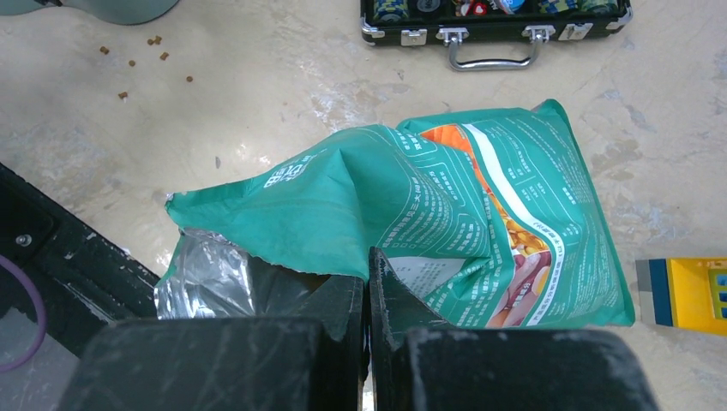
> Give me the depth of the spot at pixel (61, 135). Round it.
45 cm
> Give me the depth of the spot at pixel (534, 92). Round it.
43 cm
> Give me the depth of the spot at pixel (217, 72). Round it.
45 cm
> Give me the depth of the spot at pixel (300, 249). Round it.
12 cm
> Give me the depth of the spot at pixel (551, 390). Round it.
3 cm
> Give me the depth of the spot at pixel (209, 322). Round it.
3 cm
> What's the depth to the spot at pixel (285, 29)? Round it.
46 cm
